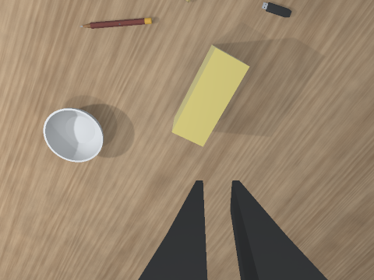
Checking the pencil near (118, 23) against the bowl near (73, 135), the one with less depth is the pencil.
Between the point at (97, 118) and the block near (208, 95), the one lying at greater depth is the point at (97, 118).
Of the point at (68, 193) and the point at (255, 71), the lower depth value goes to the point at (255, 71).
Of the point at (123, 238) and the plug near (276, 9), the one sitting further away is the point at (123, 238).
